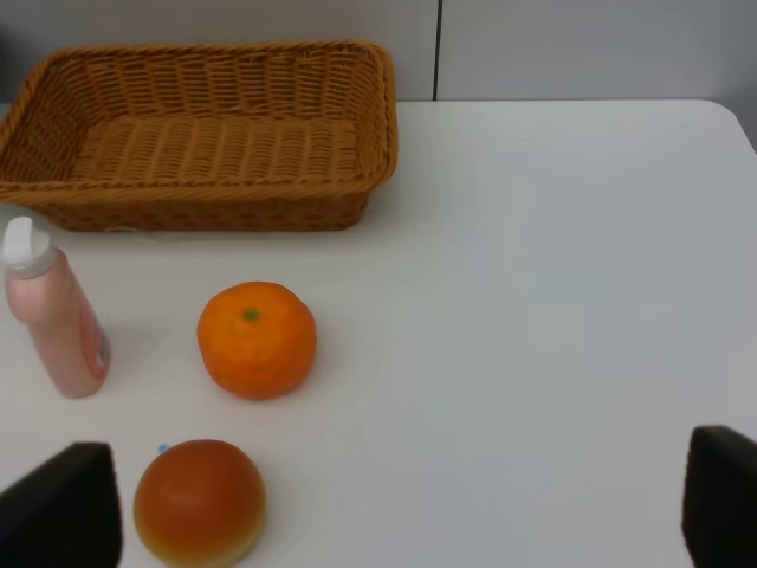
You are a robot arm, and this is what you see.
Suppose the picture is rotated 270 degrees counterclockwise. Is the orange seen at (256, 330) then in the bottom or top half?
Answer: top
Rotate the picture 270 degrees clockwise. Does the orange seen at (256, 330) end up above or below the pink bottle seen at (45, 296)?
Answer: above
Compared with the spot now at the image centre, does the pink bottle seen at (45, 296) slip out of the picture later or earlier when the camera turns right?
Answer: earlier
